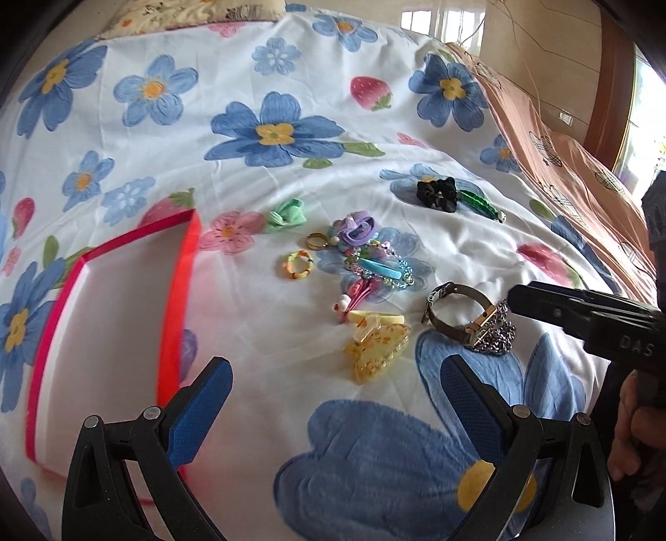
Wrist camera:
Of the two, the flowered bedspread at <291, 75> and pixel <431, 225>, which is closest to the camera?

The nearer one is pixel <431, 225>.

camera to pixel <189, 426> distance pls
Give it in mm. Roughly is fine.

Looks like 68 millimetres.

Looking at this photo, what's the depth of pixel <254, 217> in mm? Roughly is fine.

Depth: 313 millimetres.

